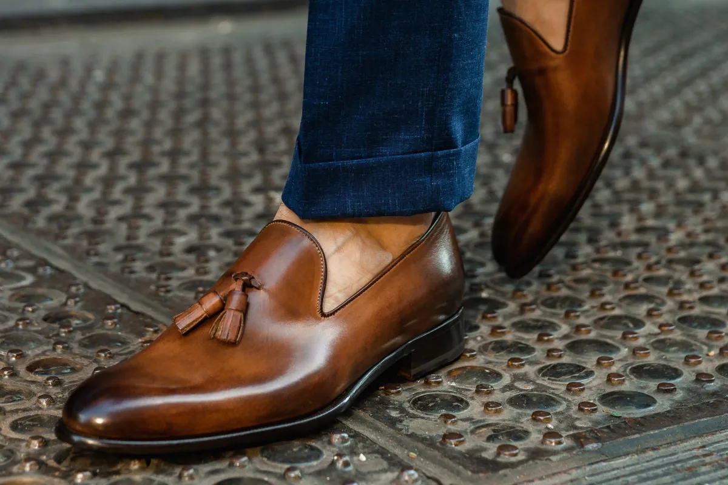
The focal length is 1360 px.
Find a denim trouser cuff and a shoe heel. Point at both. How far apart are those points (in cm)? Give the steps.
Denim trouser cuff: pixel (381, 185), depth ~ 87.4 cm
Shoe heel: pixel (434, 348), depth ~ 94.6 cm
Offset in the image plane ~ 11.7 cm
Depth offset = 94.6 - 87.4 = 7.2 cm
Distance = sqrt(offset in the image plane**2 + depth offset**2) = sqrt(11.7**2 + 7.2**2) = 13.7 cm
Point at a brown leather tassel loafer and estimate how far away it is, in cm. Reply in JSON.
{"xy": [274, 350], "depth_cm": 84.5}
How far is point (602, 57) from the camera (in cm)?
105.2
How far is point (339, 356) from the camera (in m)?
0.863
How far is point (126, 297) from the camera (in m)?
1.093
